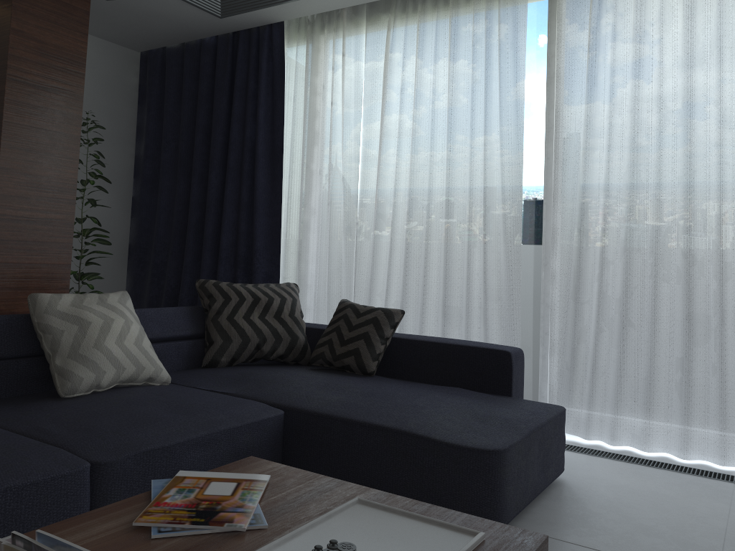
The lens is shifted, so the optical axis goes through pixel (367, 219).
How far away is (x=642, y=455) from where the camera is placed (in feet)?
10.0

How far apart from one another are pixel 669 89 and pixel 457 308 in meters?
1.64

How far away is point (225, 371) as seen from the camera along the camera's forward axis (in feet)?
9.80

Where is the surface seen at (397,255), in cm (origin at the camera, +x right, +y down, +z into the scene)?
(19, 23, 400)

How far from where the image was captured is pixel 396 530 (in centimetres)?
126

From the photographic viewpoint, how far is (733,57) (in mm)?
3046

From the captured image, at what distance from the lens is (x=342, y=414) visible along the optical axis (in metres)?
2.36

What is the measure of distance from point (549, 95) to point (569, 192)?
60 cm

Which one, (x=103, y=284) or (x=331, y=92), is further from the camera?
(x=103, y=284)

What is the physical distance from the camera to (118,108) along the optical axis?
517 centimetres

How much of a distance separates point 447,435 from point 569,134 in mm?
1908

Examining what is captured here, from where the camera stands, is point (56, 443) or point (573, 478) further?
point (573, 478)

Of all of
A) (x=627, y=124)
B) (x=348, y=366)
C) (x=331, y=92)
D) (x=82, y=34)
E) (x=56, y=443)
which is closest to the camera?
(x=56, y=443)

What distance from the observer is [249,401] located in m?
2.51

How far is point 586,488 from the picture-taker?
101 inches

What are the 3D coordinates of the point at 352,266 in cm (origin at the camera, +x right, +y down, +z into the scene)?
(-10, 31, 415)

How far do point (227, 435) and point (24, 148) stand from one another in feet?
7.30

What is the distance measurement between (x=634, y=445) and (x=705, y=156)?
1461 mm

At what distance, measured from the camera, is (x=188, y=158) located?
16.3ft

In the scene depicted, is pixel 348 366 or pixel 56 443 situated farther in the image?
pixel 348 366

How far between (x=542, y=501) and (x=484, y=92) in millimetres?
2282

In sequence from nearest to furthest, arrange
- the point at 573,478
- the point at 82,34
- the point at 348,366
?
the point at 573,478 → the point at 348,366 → the point at 82,34

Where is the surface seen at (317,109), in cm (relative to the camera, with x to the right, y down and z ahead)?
(-35, -77, 444)
